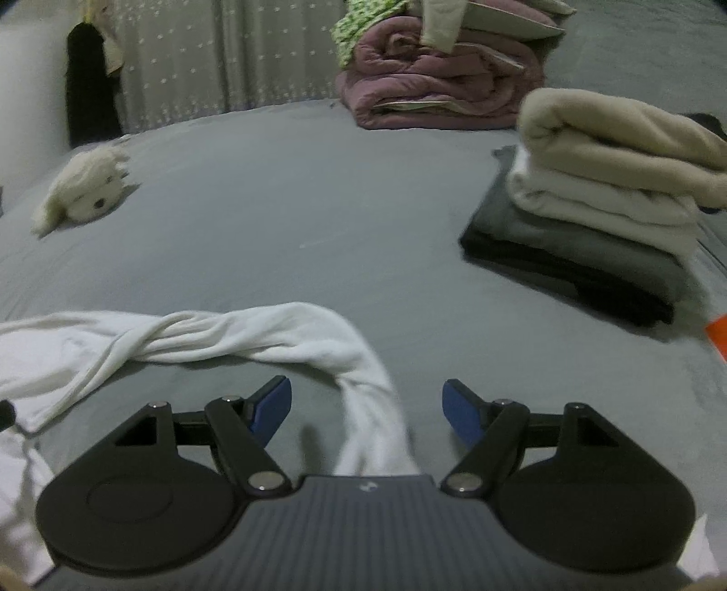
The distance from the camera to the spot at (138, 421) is 7.2 centimeters.
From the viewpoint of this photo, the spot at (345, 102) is 94.9 centimeters away.
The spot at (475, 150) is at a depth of 58.4 centimeters.
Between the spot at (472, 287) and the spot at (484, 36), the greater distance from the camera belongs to the spot at (484, 36).
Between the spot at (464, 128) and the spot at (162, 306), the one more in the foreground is the spot at (162, 306).
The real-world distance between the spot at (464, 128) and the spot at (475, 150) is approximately 19.9 centimeters.
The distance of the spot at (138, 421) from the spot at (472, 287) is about 25.1 centimeters.
